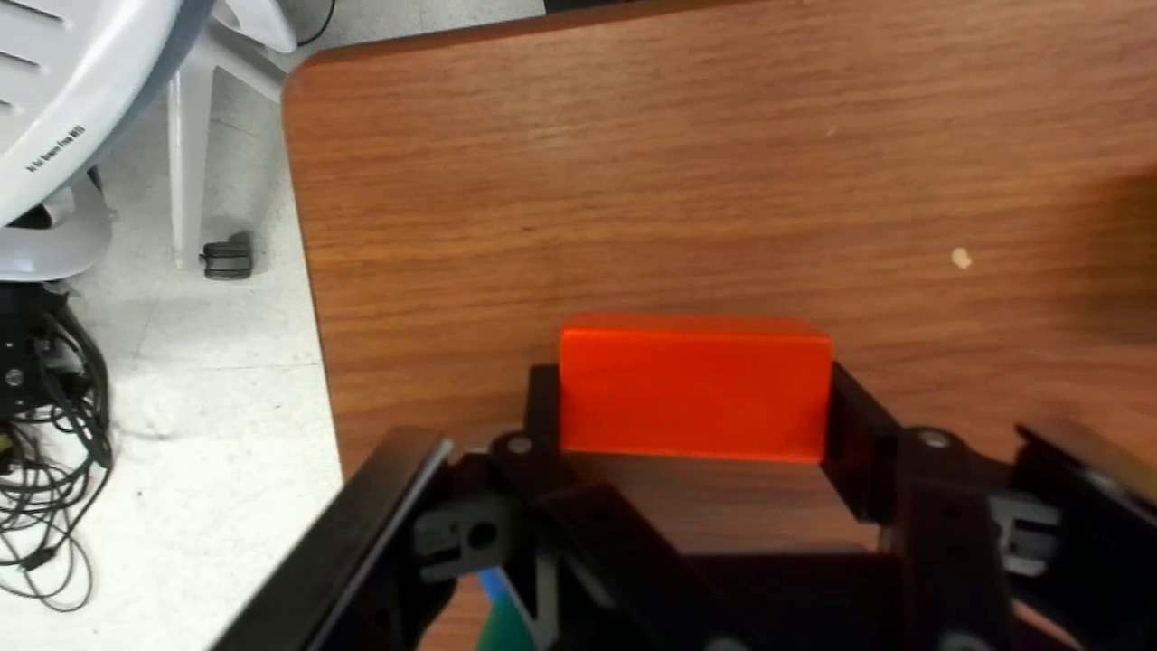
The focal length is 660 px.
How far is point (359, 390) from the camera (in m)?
0.21
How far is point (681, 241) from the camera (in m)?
0.18
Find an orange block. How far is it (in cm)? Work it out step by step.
Location: (695, 390)
Edge pixels: (559, 379), (830, 393)
Size in the image = sqrt((830 - 559)^2 + (393 - 379)^2) = 271 px
Physical size: about 6.0 cm
Distance from the camera = focal length * physical size / size in the image = 660 * 6.0 / 271 = 14.6 cm
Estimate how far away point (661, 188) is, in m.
0.18
